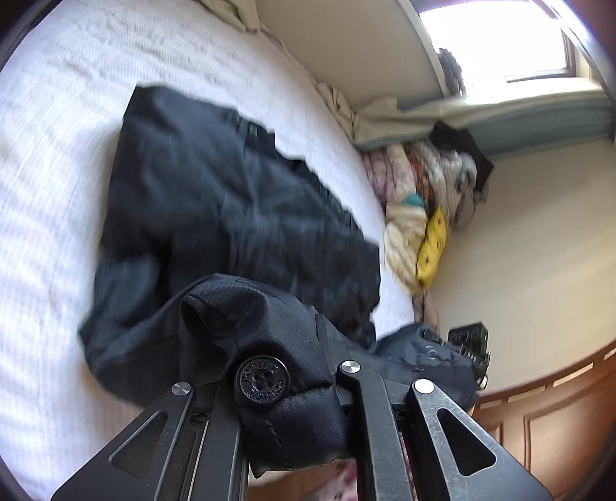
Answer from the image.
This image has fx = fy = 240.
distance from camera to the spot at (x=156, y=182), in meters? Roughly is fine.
Roughly 0.16 meters.
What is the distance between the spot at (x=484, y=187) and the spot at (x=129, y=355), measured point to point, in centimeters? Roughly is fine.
Roughly 158 centimeters.
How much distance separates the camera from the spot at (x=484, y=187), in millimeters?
Roughly 1030 millimeters.
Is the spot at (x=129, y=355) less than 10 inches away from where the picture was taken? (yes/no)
Yes.
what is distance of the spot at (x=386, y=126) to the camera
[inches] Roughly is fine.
Roughly 34 inches.
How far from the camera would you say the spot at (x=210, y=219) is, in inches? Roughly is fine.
Roughly 8 inches.
